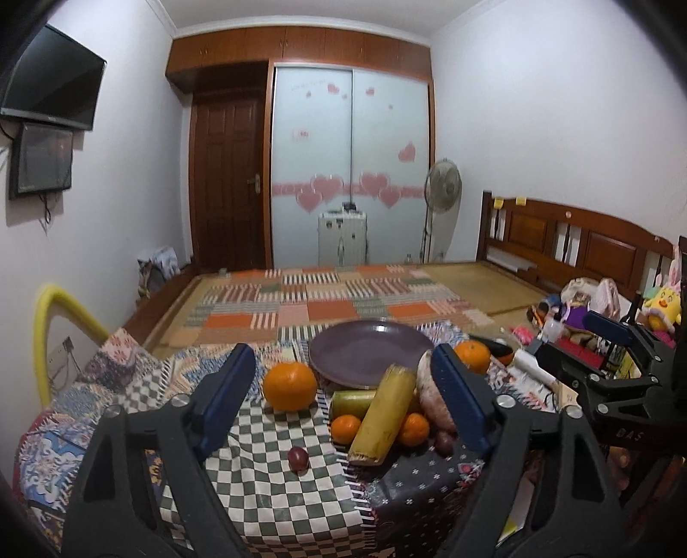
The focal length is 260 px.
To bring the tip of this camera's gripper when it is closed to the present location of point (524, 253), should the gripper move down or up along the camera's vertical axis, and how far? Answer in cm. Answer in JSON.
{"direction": "up", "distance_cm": 17.2}

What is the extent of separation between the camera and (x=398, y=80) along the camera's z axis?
196.8 centimetres

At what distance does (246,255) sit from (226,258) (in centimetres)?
23.5

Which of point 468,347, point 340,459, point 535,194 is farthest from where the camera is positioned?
point 535,194

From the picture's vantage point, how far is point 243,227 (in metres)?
2.65

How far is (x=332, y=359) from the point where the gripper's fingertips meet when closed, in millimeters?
273

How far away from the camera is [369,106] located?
2.01 metres

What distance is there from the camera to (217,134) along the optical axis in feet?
7.53

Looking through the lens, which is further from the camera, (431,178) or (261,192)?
(261,192)

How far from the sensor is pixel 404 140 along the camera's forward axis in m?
2.17

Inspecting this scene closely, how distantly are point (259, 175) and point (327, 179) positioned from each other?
0.87 meters

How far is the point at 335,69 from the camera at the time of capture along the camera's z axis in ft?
6.05

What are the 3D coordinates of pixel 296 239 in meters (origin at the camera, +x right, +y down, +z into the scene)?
(-0.416, -0.322, 2.253)

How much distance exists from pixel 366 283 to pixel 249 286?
1.851 ft

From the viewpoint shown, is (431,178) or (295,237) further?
(295,237)

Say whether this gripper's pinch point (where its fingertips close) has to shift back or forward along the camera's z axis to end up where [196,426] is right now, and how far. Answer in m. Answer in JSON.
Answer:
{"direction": "back", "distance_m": 0.064}

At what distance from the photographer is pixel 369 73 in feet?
6.24

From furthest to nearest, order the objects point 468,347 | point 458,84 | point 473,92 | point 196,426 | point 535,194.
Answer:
1. point 458,84
2. point 473,92
3. point 535,194
4. point 468,347
5. point 196,426

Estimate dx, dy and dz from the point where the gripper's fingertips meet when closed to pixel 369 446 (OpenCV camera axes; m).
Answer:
(0.022, 0.110, 0.061)

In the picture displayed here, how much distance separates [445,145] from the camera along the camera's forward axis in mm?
2074

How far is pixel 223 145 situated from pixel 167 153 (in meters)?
0.65

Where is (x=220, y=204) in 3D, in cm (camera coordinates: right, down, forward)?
(-132.9, -77.1, 253.9)

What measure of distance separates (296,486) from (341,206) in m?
2.21

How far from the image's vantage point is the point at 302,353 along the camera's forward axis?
0.41 meters

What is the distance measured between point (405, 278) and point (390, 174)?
4.079 feet

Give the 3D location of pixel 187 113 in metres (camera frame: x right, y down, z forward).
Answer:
(-1.710, -1.784, 2.093)

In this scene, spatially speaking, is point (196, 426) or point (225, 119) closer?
point (196, 426)
